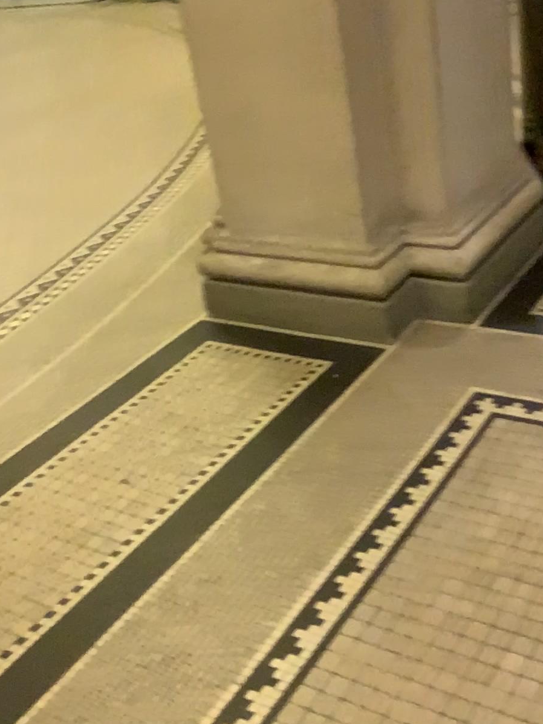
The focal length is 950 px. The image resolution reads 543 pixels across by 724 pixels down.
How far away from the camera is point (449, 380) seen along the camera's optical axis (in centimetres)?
257

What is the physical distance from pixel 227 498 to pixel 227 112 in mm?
1221

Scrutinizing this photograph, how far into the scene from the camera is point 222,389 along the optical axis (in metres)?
2.75

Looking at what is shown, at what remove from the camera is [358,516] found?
7.03 ft

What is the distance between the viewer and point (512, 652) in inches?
67.6

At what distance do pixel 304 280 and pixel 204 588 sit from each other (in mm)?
1178

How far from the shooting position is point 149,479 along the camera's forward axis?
2.41m

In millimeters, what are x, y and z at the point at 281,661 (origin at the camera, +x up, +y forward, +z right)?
(-559, 1803, 20)

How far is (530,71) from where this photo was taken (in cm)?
331

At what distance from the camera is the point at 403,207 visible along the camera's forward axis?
2904 millimetres

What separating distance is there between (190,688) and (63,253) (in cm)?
256

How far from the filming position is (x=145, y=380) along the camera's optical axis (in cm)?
287

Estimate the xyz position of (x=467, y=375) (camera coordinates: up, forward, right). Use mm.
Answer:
(-37, 2578, 535)

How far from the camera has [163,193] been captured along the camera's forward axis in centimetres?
446

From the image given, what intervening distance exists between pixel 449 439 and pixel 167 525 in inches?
27.9

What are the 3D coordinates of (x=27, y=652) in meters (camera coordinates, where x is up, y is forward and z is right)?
(-0.57, 1.95, -0.48)

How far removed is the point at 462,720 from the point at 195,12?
205 cm
